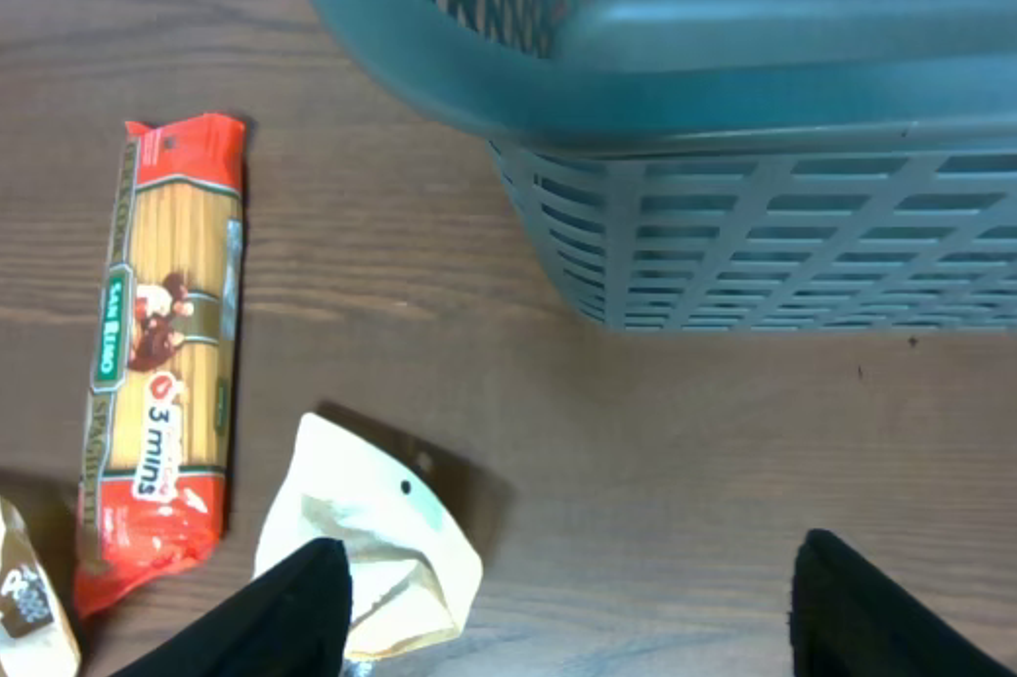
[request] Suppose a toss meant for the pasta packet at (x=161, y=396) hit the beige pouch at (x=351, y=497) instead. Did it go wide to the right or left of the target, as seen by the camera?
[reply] Right
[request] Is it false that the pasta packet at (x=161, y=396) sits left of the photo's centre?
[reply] No
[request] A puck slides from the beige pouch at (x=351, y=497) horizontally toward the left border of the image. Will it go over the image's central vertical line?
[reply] No
